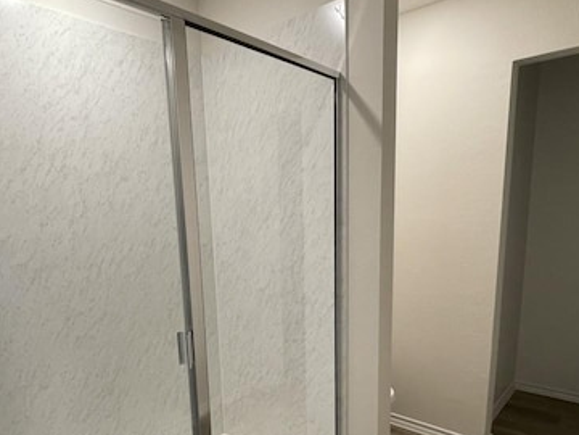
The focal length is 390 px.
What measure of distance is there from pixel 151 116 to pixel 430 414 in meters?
2.42

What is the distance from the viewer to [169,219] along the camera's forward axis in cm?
198

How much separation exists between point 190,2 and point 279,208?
1.24 metres

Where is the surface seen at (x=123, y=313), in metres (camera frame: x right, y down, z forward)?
(-0.86, 0.49, 1.92)

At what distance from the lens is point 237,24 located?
2.10 m

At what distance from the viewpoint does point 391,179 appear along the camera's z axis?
173cm

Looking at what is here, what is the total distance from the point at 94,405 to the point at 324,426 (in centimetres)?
114

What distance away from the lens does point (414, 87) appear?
2.41m

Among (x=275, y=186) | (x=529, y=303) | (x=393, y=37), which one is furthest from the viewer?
(x=529, y=303)

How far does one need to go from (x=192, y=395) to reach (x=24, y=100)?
4.59ft

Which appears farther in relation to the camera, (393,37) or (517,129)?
(517,129)

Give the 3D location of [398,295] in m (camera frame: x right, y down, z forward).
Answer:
(0.69, 0.52, 2.56)

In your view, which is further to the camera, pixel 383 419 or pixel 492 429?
pixel 492 429

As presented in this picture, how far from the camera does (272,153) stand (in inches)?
80.2

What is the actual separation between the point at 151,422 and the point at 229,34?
1.93 m

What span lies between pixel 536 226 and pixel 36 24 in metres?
3.27

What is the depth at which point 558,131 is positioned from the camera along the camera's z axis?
9.41ft

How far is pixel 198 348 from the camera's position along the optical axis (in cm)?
129

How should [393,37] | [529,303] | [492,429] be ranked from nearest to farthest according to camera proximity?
[393,37] < [492,429] < [529,303]

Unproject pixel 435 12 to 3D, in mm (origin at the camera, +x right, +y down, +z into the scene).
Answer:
(795, -1127, 2331)

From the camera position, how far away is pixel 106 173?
6.18 ft

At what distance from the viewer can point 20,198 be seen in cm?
161
